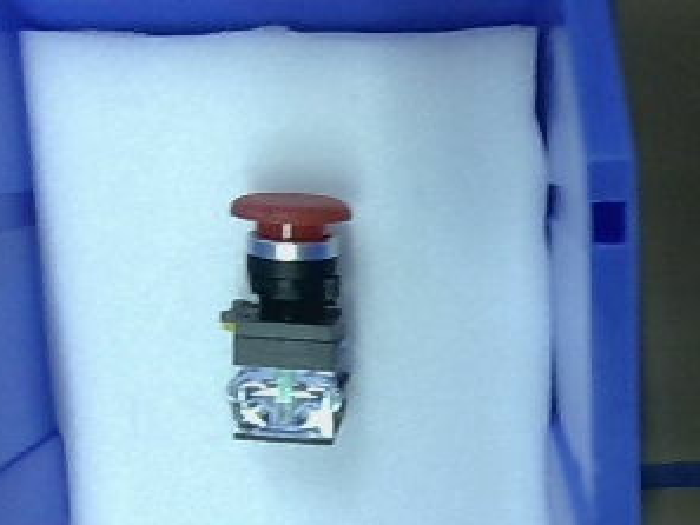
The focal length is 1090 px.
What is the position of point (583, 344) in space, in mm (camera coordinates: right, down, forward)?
(60, 21, 276)

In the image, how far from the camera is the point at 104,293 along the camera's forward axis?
382mm

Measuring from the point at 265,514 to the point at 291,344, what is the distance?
7.4 centimetres

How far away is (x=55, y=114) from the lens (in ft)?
1.233

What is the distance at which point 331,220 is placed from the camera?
0.343 metres

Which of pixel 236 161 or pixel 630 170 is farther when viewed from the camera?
pixel 236 161

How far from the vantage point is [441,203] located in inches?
14.31

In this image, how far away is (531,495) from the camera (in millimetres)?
371

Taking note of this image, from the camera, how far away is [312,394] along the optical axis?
13.71 inches

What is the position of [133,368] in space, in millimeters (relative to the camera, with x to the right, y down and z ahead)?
(-73, 37, 384)

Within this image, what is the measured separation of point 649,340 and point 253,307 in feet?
0.475

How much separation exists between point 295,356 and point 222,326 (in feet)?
0.085

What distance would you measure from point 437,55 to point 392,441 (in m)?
0.131

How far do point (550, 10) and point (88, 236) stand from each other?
0.170 m

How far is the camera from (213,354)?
0.380 metres

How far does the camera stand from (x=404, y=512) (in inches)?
14.86

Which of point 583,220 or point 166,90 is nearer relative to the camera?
point 583,220

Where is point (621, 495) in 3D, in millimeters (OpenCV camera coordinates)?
(67, 58, 262)

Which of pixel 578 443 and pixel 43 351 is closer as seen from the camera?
pixel 578 443

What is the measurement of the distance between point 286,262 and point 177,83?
0.074 metres

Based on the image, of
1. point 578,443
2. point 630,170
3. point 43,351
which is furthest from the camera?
point 43,351

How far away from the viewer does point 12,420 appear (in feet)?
1.185

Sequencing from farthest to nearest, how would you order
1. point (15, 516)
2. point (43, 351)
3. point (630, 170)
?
point (43, 351)
point (15, 516)
point (630, 170)
